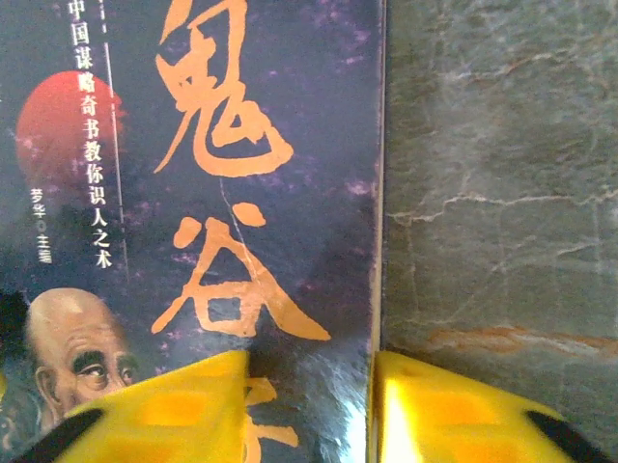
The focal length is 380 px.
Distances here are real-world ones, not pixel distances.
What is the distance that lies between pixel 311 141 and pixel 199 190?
31mm

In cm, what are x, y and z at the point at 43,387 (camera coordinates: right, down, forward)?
(-8.7, 5.1, 12.1)

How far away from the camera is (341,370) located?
0.09 metres

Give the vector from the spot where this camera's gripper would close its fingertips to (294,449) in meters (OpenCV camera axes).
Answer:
(-0.005, 0.021, 0.002)

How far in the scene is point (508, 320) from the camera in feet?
0.26

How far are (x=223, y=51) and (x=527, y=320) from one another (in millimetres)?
88

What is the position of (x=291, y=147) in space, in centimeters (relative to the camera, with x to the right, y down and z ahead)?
(-0.5, -1.8, 8.4)

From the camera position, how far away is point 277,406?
0.10m

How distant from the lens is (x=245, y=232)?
9.0cm

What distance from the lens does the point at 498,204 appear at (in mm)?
77

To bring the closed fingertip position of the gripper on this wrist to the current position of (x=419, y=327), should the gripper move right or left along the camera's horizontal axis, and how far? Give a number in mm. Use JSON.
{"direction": "right", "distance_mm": 25}

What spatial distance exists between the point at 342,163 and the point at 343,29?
27mm

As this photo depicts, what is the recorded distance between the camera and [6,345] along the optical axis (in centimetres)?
12.5

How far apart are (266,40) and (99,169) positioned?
5.8cm

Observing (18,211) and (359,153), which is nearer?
(359,153)

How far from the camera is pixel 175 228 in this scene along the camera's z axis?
0.10 m

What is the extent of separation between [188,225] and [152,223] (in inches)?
0.46

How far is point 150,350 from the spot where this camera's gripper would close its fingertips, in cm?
4.7

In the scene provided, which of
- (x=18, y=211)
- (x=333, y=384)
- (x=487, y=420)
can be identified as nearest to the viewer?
(x=487, y=420)

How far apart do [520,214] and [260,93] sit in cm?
6.1

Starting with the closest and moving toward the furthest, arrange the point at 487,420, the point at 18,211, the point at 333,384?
the point at 487,420, the point at 333,384, the point at 18,211

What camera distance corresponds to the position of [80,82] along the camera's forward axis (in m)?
0.10

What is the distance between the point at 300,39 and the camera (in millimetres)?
79

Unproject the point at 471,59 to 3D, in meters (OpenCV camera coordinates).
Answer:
(0.033, -0.035, 0.077)

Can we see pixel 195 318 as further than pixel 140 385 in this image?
Yes

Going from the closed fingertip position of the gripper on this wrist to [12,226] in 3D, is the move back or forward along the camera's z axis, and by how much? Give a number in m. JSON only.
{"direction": "forward", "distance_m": 0.023}

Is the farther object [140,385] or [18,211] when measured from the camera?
[18,211]
